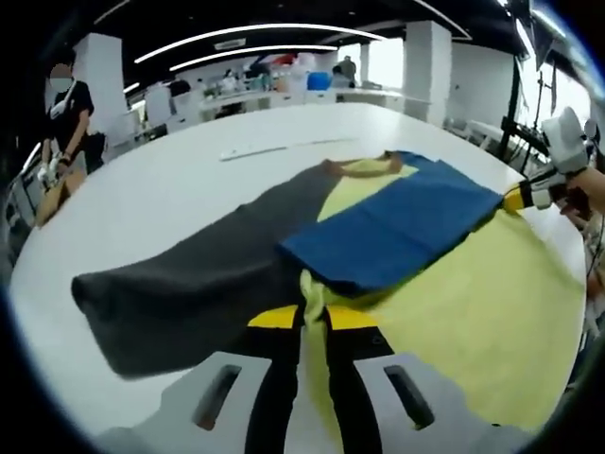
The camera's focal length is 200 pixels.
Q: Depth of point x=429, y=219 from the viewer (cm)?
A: Around 18.3cm
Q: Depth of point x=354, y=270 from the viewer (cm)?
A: Around 14.6cm
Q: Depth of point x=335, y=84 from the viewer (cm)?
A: Around 266.3cm
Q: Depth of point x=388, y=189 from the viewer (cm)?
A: Around 22.2cm
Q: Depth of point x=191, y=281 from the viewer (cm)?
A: Around 13.4cm
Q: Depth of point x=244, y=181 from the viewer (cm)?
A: Around 26.8cm
